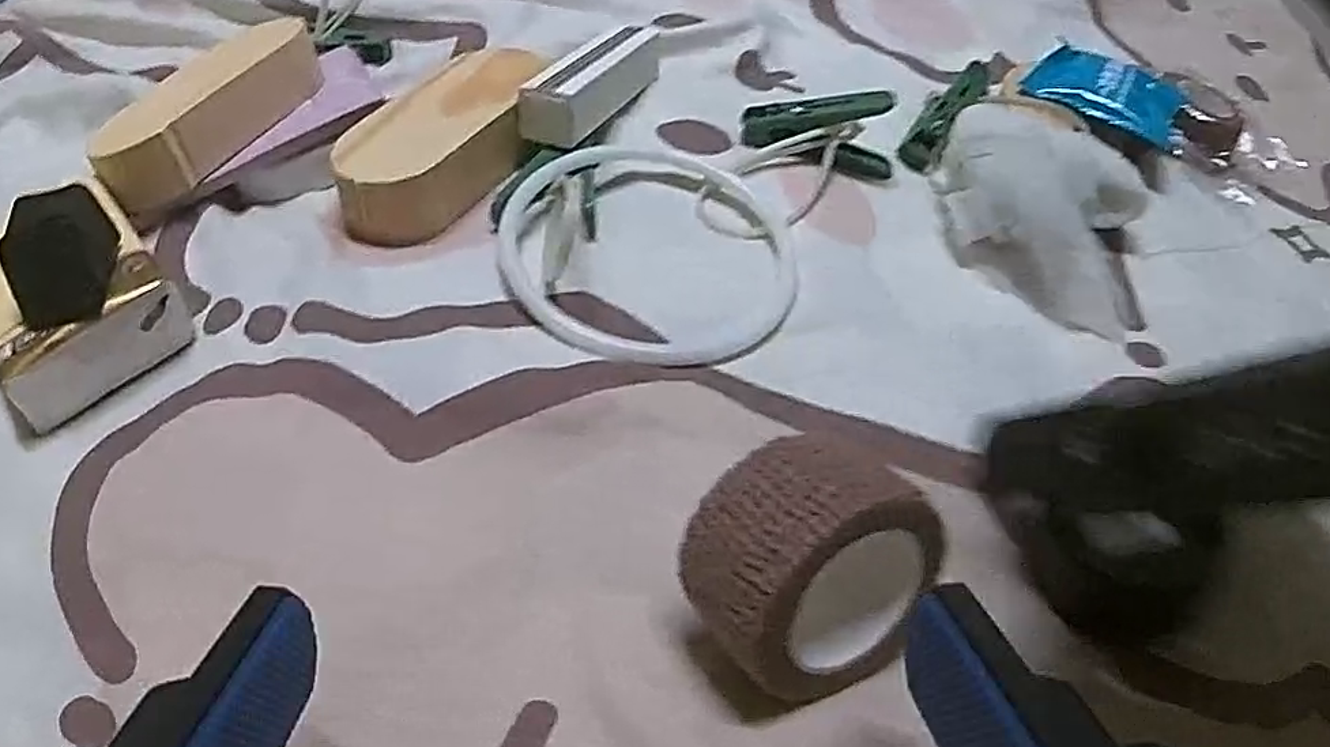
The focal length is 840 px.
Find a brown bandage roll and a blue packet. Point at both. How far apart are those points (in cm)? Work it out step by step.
Brown bandage roll: at (813, 547), depth ≈ 12.3 cm
Blue packet: at (1107, 93), depth ≈ 27.1 cm
Difference across the image ≈ 21.3 cm
Depth difference = 27.1 − 12.3 = 14.8 cm
Total distance = √(difference across the image² + depth difference²) = √(21.3² + 14.8²) = 25.9 cm
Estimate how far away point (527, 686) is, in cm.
14.4
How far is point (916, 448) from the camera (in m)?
0.185
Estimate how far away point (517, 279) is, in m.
0.212
